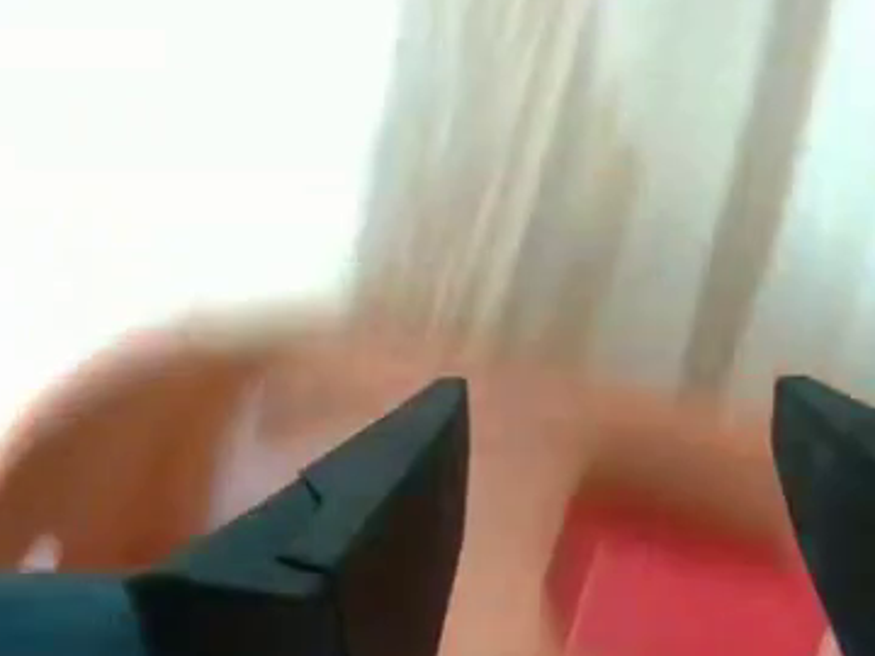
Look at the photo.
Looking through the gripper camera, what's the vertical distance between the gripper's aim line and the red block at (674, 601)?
down: 2.9 in

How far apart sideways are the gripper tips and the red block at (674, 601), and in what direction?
right: 0.7 in

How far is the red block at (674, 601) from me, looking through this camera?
approximately 7.0 in

